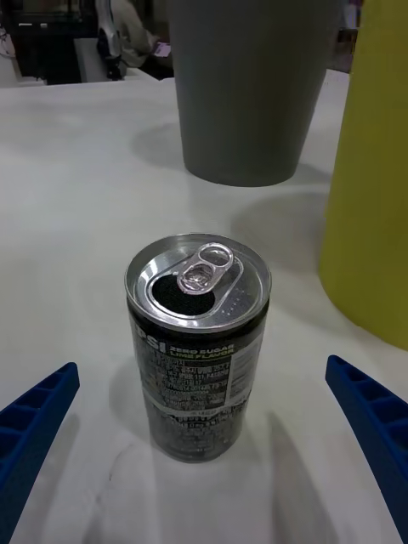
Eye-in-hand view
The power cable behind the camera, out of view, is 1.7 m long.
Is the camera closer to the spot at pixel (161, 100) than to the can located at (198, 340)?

no

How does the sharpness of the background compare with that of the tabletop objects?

The background at the top is blurrier and less distinct than the objects on the table.

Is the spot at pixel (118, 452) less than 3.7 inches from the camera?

no

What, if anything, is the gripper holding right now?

The gripper isn't holding anything; its blue fingers are open.

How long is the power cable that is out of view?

The power cable is 1.7 m long.

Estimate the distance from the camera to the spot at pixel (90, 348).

Roughly 8.6 inches from the viewpoint.

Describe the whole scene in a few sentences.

A small, dark, opened drink can stands on a white tabletop between two blue gripper fingers. Behind it are a dark grey tapered container and a tall yellow-green object at the right edge. Part of a room with dark equipment shows in the background.

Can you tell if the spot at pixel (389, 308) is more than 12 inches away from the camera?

no

